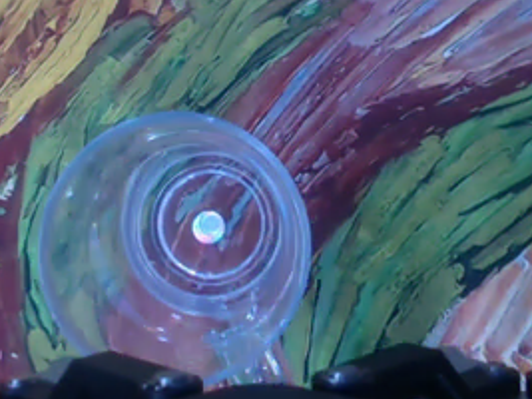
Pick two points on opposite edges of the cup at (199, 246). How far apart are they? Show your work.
Actual size ~ 12.5 cm
Edges: (43, 214), (307, 269)
Size in pixels = sqrt((307 - 43)**2 + (269 - 214)**2) = 270 px
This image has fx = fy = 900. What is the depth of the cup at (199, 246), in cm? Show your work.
Distance from the camera = focal length * actual size / size in pixels = 900 * 12.5 / 270 = 41.7 cm
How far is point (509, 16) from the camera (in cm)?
42.5
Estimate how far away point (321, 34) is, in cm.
42.7
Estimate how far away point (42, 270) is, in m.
0.419
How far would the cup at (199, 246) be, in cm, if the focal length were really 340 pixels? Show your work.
Distance from the camera = focal length * actual size / size in pixels = 340 * 12.5 / 270 = 15.7 cm
